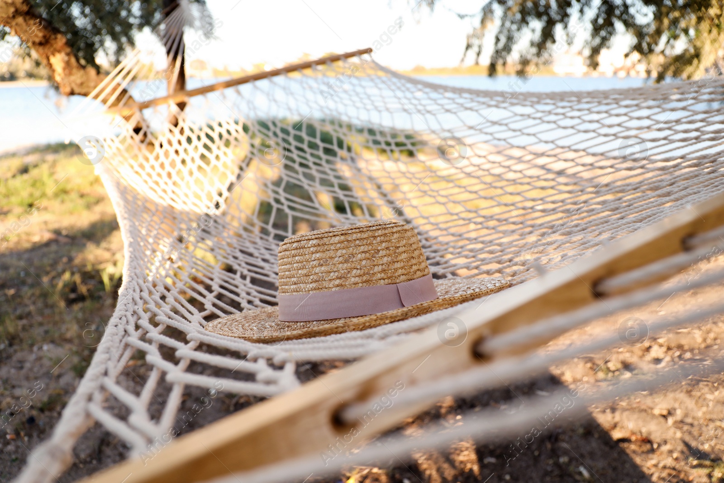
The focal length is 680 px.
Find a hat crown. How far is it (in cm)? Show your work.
Pixel: (350, 258)
Edge pixels: (278, 265), (421, 250)
Span in the image = sqrt((421 - 278)^2 + (265 - 250)^2) = 144 px
Physical span ≈ 16.3 cm
Depth = focal length * physical span / span in the image = 680 * 16.3 / 144 = 77.0 cm
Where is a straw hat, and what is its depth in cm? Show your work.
Pixel: (350, 284)
Edge pixels: (205, 327), (507, 282)
Span in the image = sqrt((507 - 205)^2 + (327 - 282)^2) = 305 px
Physical span ≈ 34.6 cm
Depth = focal length * physical span / span in the image = 680 * 34.6 / 305 = 77.1 cm
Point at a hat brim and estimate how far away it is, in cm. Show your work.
Pixel: (291, 332)
Edge pixels: (206, 329), (508, 286)
Span in the image = sqrt((508 - 206)^2 + (329 - 286)^2) = 305 px
Physical span ≈ 33.9 cm
Depth = focal length * physical span / span in the image = 680 * 33.9 / 305 = 75.6 cm
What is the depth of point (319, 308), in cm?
75.9
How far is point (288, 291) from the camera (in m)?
0.79
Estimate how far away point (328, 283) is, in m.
0.77
